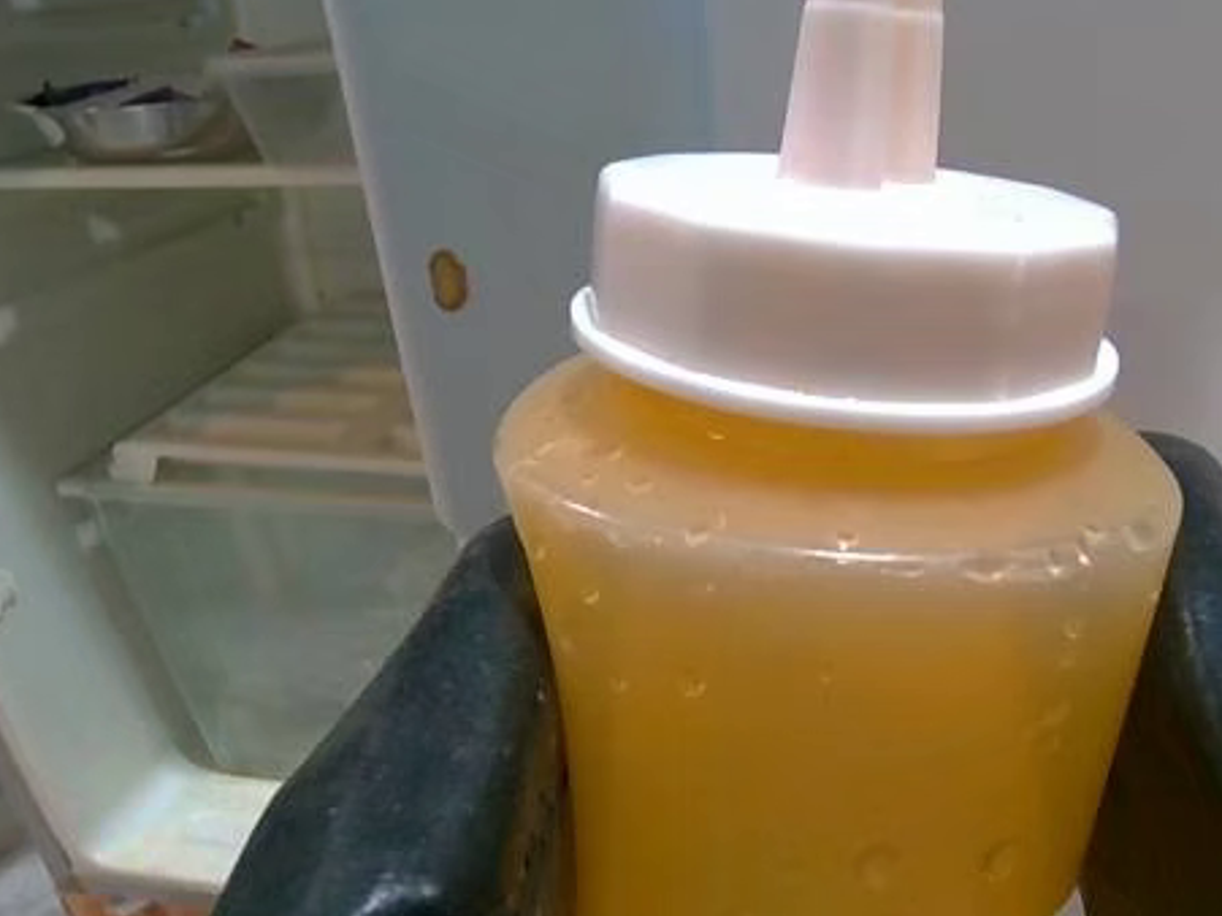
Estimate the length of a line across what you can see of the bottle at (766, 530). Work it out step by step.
True size ≈ 4.1 cm
Endpoints: (533, 571), (1157, 462)
Size in pixels = √((1157 - 533)² + (571 - 462)²) = 633 px
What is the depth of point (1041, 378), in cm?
6.3
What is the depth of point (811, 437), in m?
0.062
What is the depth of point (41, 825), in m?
0.660
